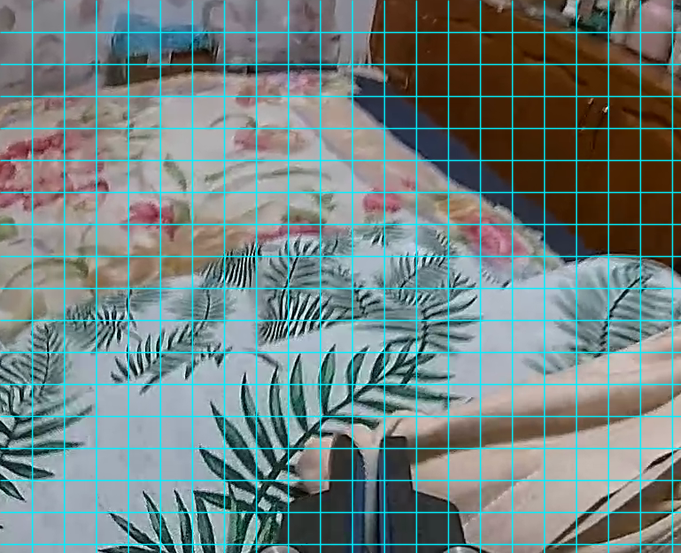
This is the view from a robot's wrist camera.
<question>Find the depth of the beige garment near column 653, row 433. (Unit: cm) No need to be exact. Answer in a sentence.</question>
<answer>It's roughly 12 cm from the lens.</answer>
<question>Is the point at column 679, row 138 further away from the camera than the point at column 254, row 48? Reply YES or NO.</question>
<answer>NO.</answer>
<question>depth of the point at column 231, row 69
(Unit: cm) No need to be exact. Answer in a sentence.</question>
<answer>Its depth is about 181 cm.</answer>
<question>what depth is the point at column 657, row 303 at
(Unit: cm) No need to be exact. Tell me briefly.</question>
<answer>Roughly 32 cm from the viewpoint.</answer>
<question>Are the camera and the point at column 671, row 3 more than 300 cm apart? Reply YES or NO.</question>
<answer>NO.</answer>
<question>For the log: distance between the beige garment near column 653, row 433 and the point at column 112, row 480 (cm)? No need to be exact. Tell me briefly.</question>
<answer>About 18 cm.</answer>
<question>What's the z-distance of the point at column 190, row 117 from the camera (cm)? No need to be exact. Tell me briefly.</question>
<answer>About 107 cm from the camera.</answer>
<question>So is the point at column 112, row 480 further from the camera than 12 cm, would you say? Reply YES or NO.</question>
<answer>YES.</answer>
